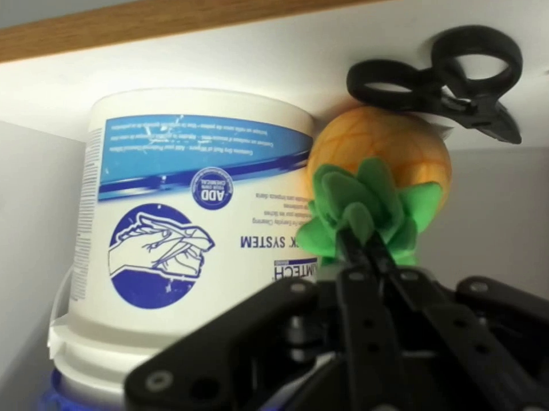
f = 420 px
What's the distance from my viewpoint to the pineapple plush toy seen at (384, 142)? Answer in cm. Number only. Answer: 21.7
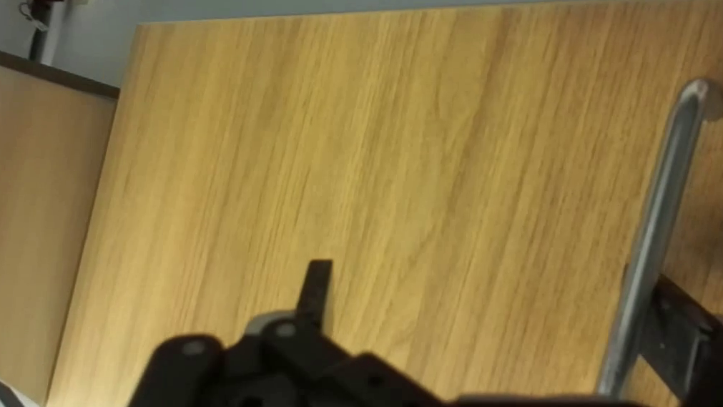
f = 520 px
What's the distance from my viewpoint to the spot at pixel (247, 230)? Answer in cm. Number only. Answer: 33.1
